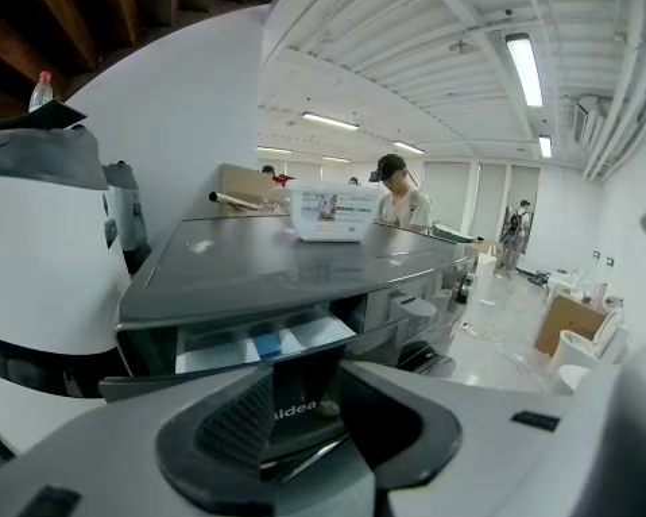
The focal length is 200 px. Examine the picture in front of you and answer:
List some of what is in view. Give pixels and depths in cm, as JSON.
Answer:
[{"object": "drawer", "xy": [252, 347], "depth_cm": 16.3}]

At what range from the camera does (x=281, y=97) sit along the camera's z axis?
2861 millimetres

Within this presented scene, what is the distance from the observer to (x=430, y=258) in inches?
11.94

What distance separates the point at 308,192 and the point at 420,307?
0.756 feet

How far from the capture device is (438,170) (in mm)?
4836

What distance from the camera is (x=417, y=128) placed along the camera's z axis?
370.3 cm

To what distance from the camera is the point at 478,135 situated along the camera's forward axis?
129.43 inches

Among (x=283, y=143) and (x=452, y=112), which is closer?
(x=452, y=112)

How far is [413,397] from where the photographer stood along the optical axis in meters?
0.066

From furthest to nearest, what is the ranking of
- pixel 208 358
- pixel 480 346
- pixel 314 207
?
pixel 480 346 → pixel 314 207 → pixel 208 358

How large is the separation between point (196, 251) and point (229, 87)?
1550mm

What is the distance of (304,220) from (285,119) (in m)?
4.342

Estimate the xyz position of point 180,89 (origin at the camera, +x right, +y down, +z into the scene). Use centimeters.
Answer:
(-89.4, -110.6, 91.0)

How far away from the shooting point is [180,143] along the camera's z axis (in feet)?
3.426

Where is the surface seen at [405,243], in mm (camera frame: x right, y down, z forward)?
(166, -30, 400)

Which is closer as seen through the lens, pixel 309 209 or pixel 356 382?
pixel 356 382

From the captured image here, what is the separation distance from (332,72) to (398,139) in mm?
2930

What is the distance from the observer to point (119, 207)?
62.5 centimetres
